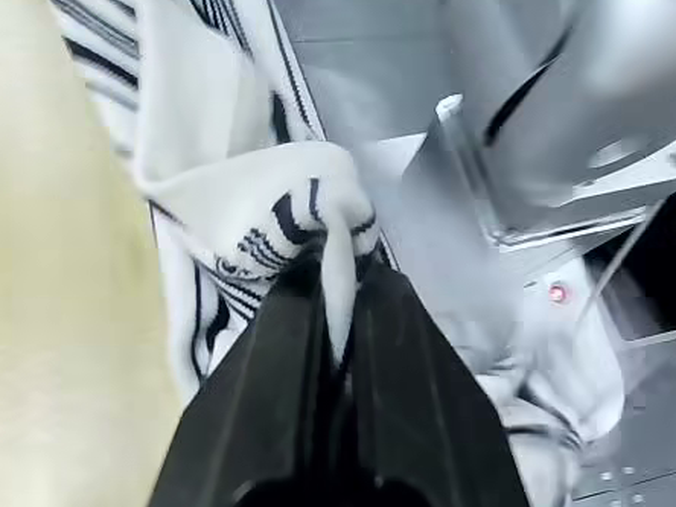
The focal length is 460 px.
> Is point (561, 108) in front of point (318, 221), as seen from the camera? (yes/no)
No.
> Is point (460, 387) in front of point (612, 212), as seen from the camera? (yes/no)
Yes.
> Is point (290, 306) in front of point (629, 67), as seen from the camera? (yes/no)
Yes.
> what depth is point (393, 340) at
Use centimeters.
6.3 cm.
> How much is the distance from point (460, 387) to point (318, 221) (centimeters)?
3.3 cm.
